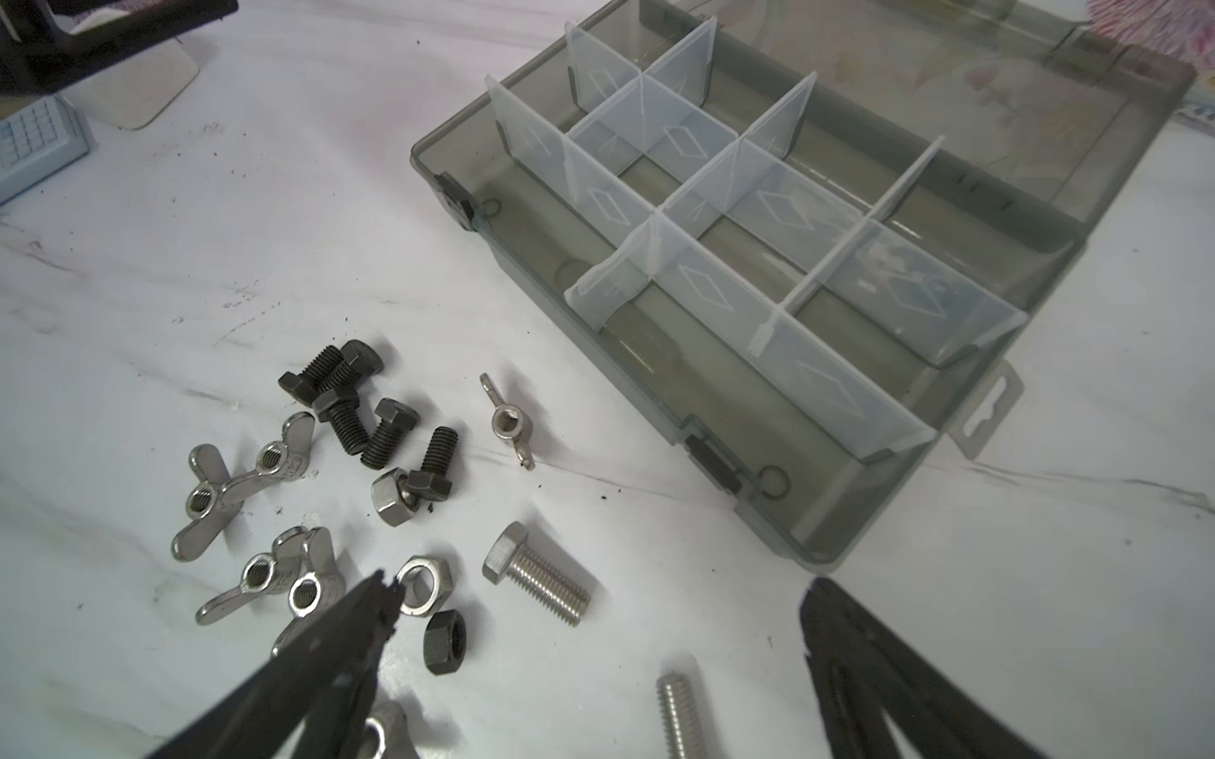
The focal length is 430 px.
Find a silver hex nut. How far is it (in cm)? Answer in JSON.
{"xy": [426, 586], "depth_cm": 21.1}
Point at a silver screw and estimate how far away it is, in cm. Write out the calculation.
Position in the image: (535, 582)
Opposite edges: (493, 545), (589, 600)
Apparent size = sqrt((589 - 493)**2 + (600 - 545)**2) = 111 px
True size ~ 4.9 cm
Depth = focal length * true size / apparent size = 430 * 4.9 / 111 = 19.0 cm
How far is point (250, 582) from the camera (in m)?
0.21
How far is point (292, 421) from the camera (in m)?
0.23
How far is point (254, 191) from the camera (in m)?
0.33
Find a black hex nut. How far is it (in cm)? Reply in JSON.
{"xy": [445, 641], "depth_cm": 18.5}
